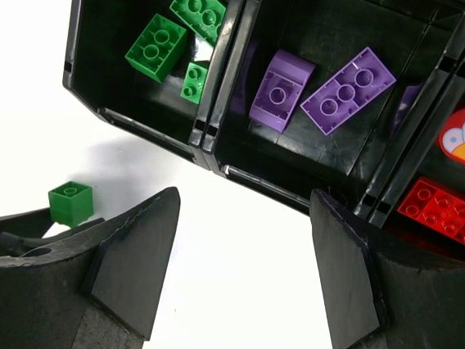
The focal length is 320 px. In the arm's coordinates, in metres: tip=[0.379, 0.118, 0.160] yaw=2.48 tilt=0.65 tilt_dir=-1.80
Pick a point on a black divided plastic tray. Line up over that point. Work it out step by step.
Black divided plastic tray: at (316, 11)
Where the gripper would land: (299, 133)
Offset right in the image ≈ 0.011 m
Offset up in the image ≈ 0.097 m
Image right, in the arm's axes = (cos(yaw), sin(yaw)) = (cos(2.48), sin(2.48)) = (-0.789, 0.614)
Image up, in the arm's axes = (-sin(yaw), cos(yaw)) = (-0.614, -0.789)
Move = offset right × image right + offset up × image up = 0.011 × (-0.789, 0.614) + 0.097 × (-0.614, -0.789) = (-0.068, -0.070) m
Goal = tip + move = (0.379, 0.118) + (-0.068, -0.070) = (0.311, 0.048) m
Length of the move = √((-0.068)² + (-0.070)²) = 0.098 m
Lined up before moving (within 0.02 m)? 0.098 ≥ 0.02, so no
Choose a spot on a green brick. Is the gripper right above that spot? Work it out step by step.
Green brick: at (160, 47)
Where the gripper would land: (299, 133)
Offset right in the image ≈ -0.116 m
Offset up in the image ≈ 0.073 m
Image right, in the arm's axes = (cos(yaw), sin(yaw)) = (cos(2.48), sin(2.48)) = (-0.789, 0.614)
Image up, in the arm's axes = (-sin(yaw), cos(yaw)) = (-0.614, -0.789)
Move = offset right × image right + offset up × image up = -0.116 × (-0.789, 0.614) + 0.073 × (-0.614, -0.789) = (0.047, -0.129) m
Goal = tip + move = (0.379, 0.118) + (0.047, -0.129) = (0.426, -0.011) m
Length of the move = √(0.047² + (-0.129)²) = 0.137 m
Lined up (within 0.02 m)? 0.137 ≥ 0.02, so no
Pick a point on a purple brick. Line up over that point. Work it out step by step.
Purple brick: at (363, 78)
Where the gripper would land: (299, 133)
Offset right in the image ≈ 0.049 m
Offset up in the image ≈ 0.048 m
Image right, in the arm's axes = (cos(yaw), sin(yaw)) = (cos(2.48), sin(2.48)) = (-0.789, 0.614)
Image up, in the arm's axes = (-sin(yaw), cos(yaw)) = (-0.614, -0.789)
Move = offset right × image right + offset up × image up = 0.049 × (-0.789, 0.614) + 0.048 × (-0.614, -0.789) = (-0.068, -0.008) m
Goal = tip + move = (0.379, 0.118) + (-0.068, -0.008) = (0.311, 0.110) m
Length of the move = √((-0.068)² + (-0.008)²) = 0.068 m
Lined up before moving (within 0.02 m)? 0.068 ≥ 0.02, so no
